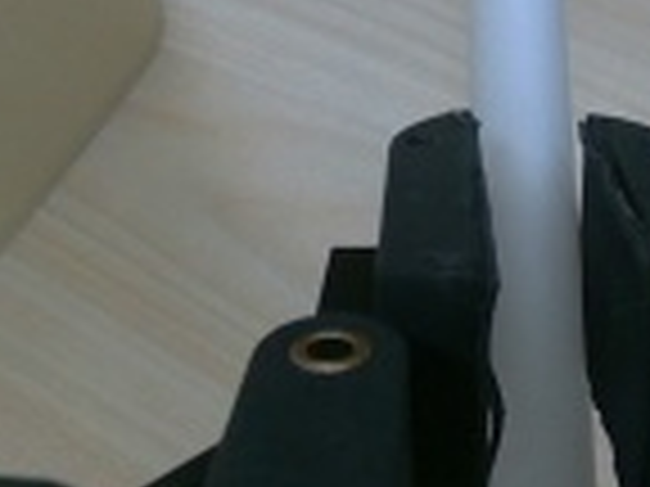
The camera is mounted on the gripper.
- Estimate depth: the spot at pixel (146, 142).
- 0.228 m.
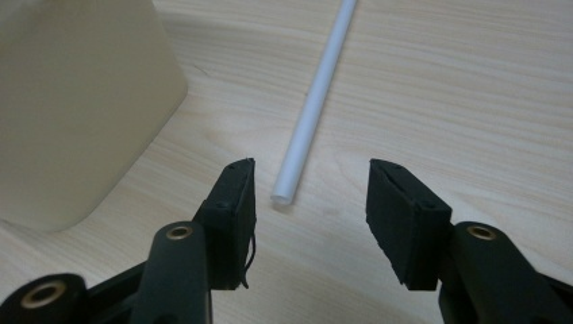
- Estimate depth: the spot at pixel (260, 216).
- 0.166 m.
